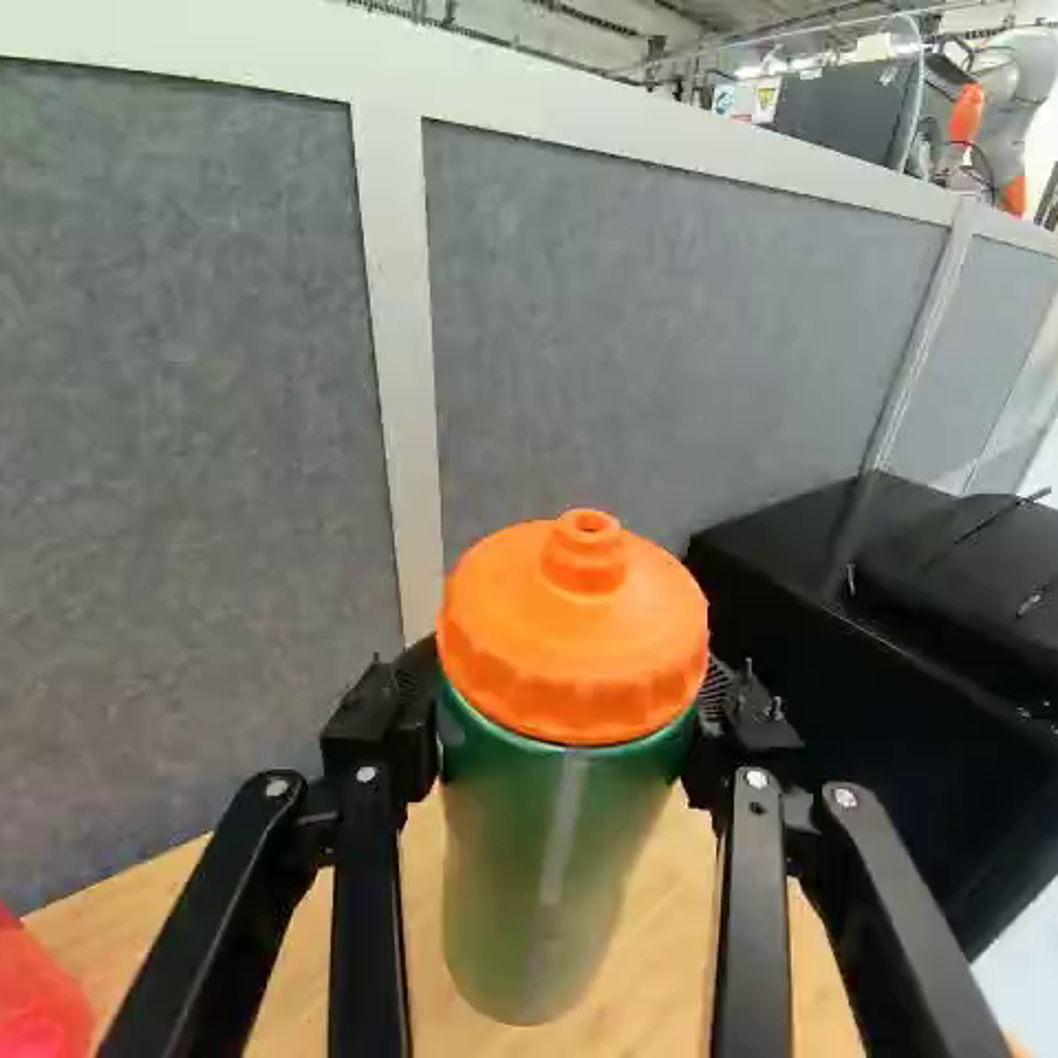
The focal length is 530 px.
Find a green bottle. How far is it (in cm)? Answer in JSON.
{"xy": [571, 622], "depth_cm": 11.7}
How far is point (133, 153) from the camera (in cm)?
24.0
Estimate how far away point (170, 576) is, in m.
0.330
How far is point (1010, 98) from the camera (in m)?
1.178
